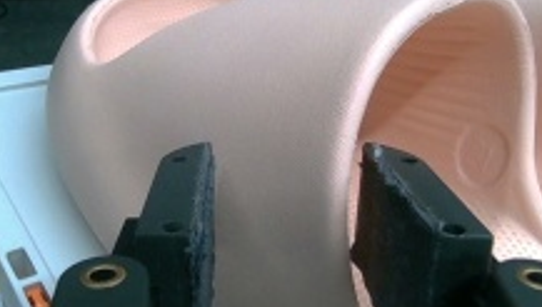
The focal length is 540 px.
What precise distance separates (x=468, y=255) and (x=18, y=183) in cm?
12.5

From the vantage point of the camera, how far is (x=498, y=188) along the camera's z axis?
5.71 inches

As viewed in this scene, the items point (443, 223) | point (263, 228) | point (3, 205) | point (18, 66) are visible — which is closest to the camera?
point (443, 223)

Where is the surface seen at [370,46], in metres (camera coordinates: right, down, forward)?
(0.018, -0.020, 0.101)

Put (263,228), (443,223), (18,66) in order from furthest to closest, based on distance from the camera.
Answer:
(18,66) → (263,228) → (443,223)

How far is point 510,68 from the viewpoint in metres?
0.138

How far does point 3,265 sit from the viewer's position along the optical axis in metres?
0.127

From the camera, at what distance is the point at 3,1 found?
2008 millimetres

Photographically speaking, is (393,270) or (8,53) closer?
(393,270)

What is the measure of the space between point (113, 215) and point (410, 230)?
3.12 inches

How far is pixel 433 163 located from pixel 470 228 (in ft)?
0.277

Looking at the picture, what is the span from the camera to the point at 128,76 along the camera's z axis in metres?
0.136

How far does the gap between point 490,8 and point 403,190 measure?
6.7 cm

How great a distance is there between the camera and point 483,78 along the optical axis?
0.144 meters

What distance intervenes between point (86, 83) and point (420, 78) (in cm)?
9.2

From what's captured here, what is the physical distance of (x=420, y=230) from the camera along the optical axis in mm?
76

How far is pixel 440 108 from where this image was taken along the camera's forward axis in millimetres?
154

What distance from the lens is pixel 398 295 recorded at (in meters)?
0.083

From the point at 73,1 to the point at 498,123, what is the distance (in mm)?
2276

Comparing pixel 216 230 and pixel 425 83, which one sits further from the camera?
pixel 425 83

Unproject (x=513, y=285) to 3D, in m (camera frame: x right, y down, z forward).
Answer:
(0.030, 0.016, 0.069)

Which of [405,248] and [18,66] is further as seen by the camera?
[18,66]

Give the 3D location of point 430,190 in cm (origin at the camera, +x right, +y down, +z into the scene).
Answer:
(2.4, 0.6, 8.3)
